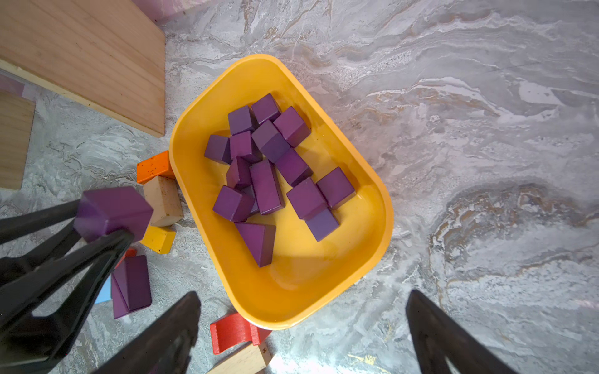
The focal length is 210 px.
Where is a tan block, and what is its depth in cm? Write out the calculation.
Pixel: (161, 194)
Opposite edges: (158, 176), (167, 225)
Apparent size = √((167 - 158)² + (225 - 176)²) = 50 px
Physical size ≈ 6.6 cm
Distance from the camera = focal length · physical size / apparent size = 210 · 6.6 / 50 = 27.7 cm
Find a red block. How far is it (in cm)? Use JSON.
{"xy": [231, 330], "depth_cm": 23.4}
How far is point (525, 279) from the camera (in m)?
0.18
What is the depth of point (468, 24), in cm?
23.6
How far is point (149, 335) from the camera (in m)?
0.07
